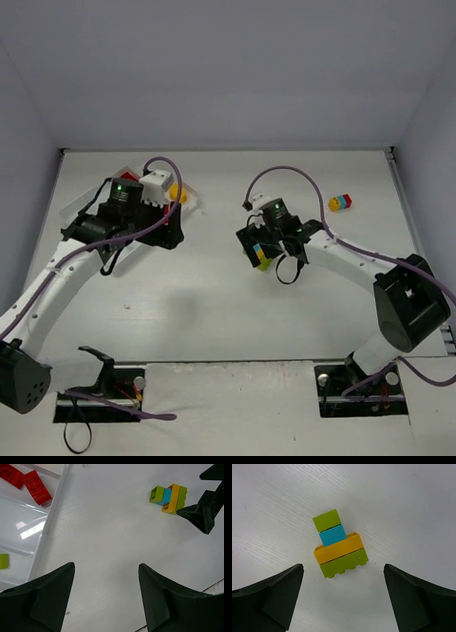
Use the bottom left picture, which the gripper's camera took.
Looking down the gripper's axis, the fingertips are behind the tray at (x=51, y=516) by 16.4 cm.
Centering the tool tip on the tray at (x=51, y=516) calls for a sideways translation of 12.6 cm left.
